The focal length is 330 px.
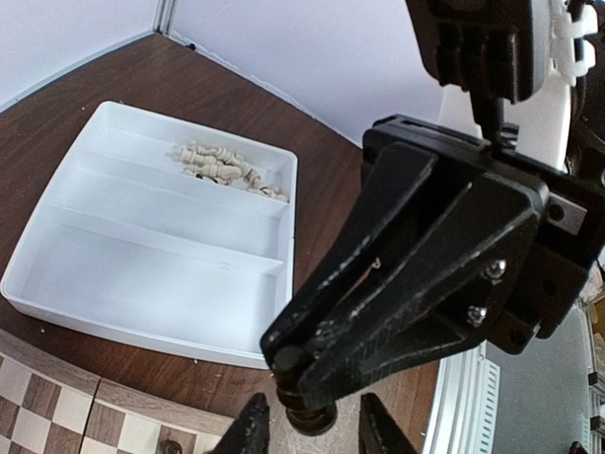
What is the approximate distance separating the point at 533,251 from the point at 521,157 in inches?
1.29

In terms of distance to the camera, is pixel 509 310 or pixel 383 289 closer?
pixel 383 289

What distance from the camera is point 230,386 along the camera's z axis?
28.1 centimetres

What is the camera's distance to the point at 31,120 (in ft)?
1.104

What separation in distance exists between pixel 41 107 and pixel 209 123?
10.23 inches

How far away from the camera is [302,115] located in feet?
1.875

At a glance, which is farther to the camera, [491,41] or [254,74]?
[254,74]

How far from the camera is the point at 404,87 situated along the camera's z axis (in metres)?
0.537

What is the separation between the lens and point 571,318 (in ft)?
1.983

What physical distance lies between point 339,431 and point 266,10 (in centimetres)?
66.1

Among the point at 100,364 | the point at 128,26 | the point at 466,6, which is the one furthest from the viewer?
the point at 128,26

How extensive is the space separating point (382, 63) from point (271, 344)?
1.851 feet

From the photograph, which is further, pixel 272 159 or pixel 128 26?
pixel 128 26

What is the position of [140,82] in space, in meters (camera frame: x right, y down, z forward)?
(-0.260, -0.232, 0.457)

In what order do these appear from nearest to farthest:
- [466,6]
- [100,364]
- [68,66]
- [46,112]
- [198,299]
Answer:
1. [466,6]
2. [100,364]
3. [198,299]
4. [46,112]
5. [68,66]

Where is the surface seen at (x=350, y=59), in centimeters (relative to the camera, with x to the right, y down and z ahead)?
(8.5, -30.0, 54.1)

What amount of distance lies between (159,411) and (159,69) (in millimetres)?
513

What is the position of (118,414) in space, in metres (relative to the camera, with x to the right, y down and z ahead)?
(-0.146, 0.146, 0.206)

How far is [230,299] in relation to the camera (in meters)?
0.328

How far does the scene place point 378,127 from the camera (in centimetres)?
12.1

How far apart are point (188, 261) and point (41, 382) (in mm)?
189

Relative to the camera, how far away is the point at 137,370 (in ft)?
0.833

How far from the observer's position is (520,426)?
14.64 inches
